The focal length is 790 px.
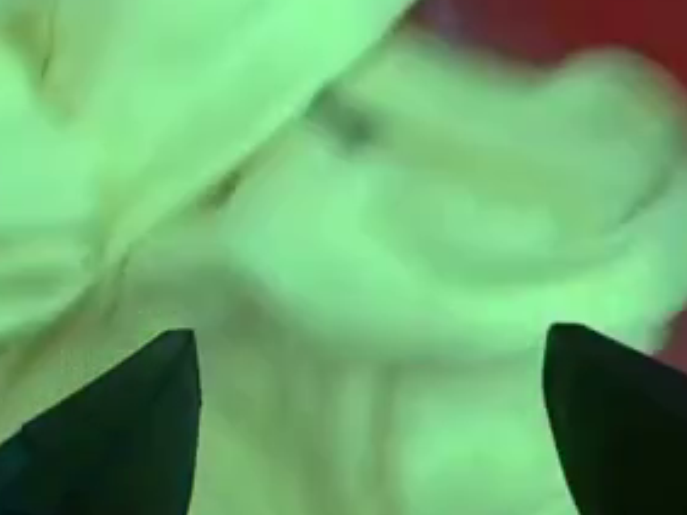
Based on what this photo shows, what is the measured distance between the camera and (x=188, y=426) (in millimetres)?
96

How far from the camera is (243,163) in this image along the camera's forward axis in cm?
24.7

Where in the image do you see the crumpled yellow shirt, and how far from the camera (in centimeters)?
(125, 193), 23.3 centimeters

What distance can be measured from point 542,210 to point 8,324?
171mm

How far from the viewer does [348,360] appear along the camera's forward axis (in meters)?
0.241

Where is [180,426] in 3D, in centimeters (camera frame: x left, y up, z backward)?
(1.9, -2.0, -9.0)

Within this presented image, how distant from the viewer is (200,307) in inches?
9.45

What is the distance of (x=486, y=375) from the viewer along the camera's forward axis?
0.802 ft

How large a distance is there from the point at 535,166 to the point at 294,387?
0.111 metres

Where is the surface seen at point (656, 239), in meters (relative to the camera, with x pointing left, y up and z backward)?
(-0.105, 0.006, -0.272)

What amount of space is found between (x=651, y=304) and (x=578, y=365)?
18.4 cm

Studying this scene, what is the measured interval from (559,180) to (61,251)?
0.164m

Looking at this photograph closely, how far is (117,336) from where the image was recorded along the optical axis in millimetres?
237

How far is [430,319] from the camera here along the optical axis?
0.785ft

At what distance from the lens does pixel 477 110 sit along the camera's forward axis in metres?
0.274
